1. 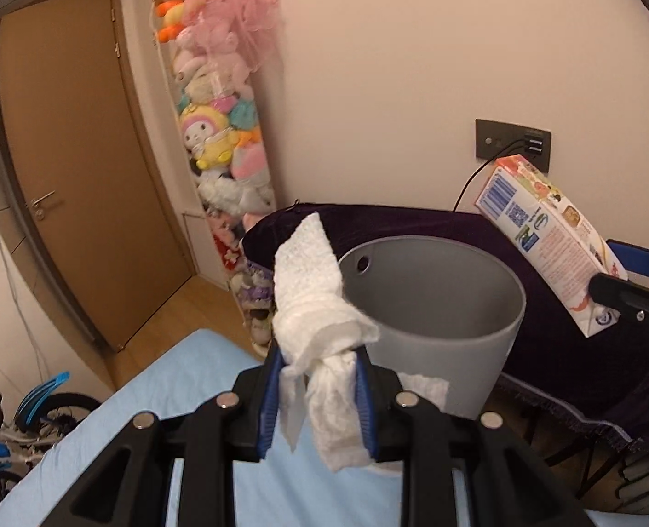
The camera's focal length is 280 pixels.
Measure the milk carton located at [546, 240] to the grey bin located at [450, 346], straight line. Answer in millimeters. about 111 millimetres
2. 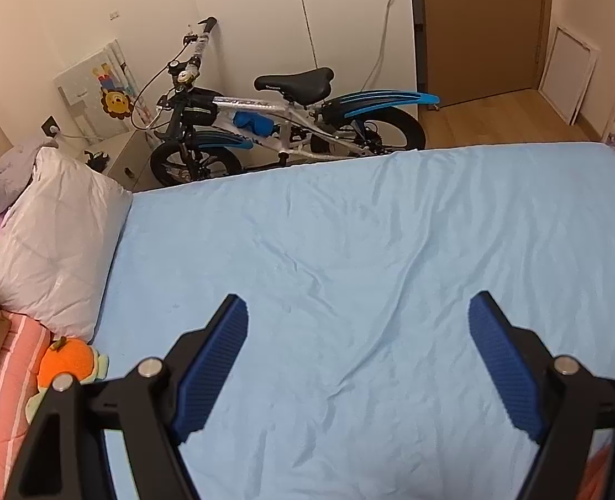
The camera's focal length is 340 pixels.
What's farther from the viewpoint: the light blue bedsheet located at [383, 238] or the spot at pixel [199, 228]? the spot at pixel [199, 228]
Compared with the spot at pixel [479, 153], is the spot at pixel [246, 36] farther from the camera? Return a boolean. true
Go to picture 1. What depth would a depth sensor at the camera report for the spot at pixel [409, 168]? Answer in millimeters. about 636 millimetres
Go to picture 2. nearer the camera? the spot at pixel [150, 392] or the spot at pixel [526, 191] the spot at pixel [150, 392]
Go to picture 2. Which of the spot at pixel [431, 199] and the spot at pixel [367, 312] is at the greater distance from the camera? the spot at pixel [431, 199]
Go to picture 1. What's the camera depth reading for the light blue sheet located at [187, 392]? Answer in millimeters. about 495 millimetres
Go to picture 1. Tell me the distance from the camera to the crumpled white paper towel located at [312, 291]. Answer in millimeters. about 115 millimetres
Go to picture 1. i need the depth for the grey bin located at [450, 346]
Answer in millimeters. about 199 millimetres
